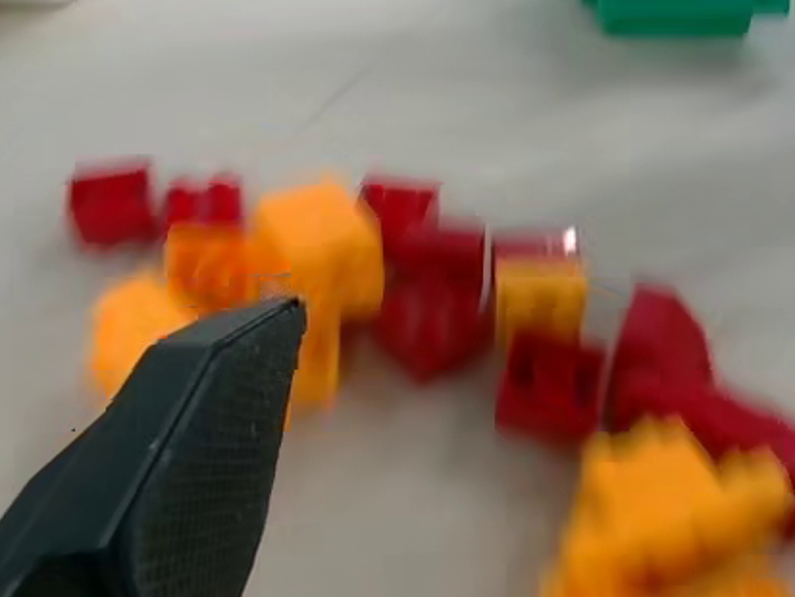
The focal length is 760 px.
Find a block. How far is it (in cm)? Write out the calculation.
Location: (551, 378)
Opposite edges: (541, 439), (561, 339)
Span in the image = sqrt((561 - 541)^2 + (439 - 339)^2) = 102 px
Actual span: about 3.2 cm
Depth = focal length * actual span / span in the image = 760 * 3.2 / 102 = 23.8 cm
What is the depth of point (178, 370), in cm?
7.2
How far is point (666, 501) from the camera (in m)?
0.18
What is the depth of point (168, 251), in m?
0.25
